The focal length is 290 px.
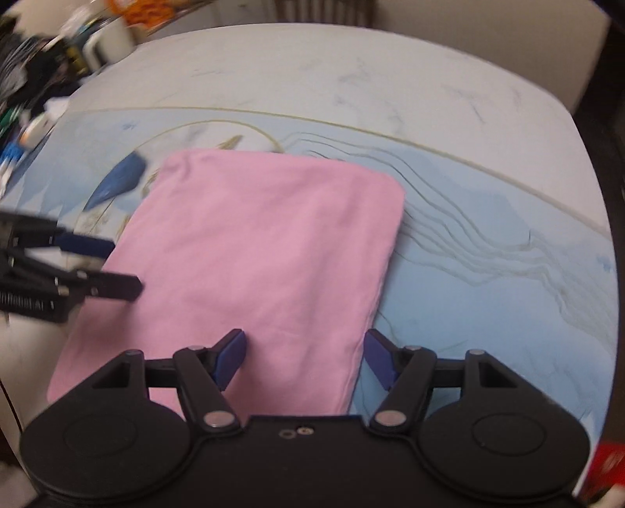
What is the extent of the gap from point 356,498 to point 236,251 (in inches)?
7.16

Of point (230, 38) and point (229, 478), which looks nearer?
point (229, 478)

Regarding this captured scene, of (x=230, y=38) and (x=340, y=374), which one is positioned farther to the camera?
(x=230, y=38)

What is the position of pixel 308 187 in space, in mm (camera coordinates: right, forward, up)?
(3, 215, 64)

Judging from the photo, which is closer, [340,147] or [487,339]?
[487,339]

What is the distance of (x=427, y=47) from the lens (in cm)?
33.3

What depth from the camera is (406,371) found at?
0.08 metres

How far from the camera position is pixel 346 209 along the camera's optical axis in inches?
7.98

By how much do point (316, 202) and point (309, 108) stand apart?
0.14m

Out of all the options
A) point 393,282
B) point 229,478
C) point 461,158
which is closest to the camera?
point 229,478

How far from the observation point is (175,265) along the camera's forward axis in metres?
0.20

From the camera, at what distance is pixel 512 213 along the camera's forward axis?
200 millimetres

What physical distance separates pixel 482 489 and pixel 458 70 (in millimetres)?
458

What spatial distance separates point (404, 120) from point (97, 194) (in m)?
0.34

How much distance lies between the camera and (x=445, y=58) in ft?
1.04

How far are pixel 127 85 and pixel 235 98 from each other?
307 mm

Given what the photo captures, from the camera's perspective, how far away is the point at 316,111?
272mm

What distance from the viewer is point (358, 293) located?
180 mm

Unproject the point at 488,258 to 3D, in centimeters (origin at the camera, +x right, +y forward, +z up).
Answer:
(13.6, 18.7, 1.0)

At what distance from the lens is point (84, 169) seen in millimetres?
297

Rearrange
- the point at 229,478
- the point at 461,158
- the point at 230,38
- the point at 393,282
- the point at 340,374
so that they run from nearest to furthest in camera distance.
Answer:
1. the point at 229,478
2. the point at 340,374
3. the point at 393,282
4. the point at 461,158
5. the point at 230,38

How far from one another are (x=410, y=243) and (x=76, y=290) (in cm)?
23.0

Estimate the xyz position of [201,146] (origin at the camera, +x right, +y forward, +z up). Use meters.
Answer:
(-0.106, 0.270, 0.130)
